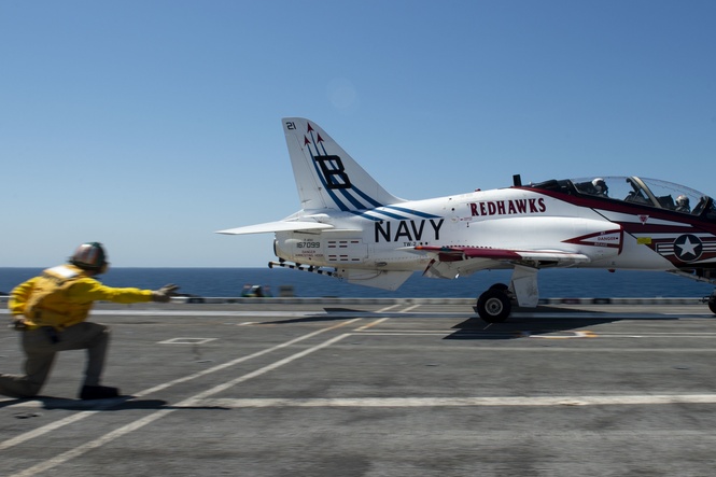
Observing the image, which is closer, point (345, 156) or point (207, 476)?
point (207, 476)

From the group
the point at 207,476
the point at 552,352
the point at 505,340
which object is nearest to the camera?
the point at 207,476

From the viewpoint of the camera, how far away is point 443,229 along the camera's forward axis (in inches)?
683

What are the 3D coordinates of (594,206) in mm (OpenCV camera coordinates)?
(6418, -865, 15824)

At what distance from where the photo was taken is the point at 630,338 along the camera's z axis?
428 inches

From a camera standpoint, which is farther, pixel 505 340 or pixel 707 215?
pixel 707 215

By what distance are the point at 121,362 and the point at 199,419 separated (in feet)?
13.8

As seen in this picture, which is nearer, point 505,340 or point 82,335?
point 82,335

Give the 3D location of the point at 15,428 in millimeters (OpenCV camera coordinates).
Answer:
(-2990, 1672, 5664)

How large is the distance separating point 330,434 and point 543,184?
13.0 metres

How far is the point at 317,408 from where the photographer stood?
20.1 feet

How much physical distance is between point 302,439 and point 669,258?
43.5 feet

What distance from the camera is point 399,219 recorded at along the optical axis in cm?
1798

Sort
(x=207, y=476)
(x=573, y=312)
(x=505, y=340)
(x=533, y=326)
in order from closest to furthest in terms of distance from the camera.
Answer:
1. (x=207, y=476)
2. (x=505, y=340)
3. (x=533, y=326)
4. (x=573, y=312)

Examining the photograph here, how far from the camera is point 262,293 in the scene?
95.2 ft

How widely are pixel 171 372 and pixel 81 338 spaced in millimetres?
1910

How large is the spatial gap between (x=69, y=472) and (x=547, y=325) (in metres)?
11.3

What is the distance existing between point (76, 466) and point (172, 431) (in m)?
0.98

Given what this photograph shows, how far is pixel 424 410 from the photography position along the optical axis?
5.91 metres

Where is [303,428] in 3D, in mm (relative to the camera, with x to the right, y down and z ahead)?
(-469, 1670, 5402)

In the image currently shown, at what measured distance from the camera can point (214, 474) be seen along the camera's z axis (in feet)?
13.9

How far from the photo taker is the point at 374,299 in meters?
24.6

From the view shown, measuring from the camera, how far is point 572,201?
52.7 feet
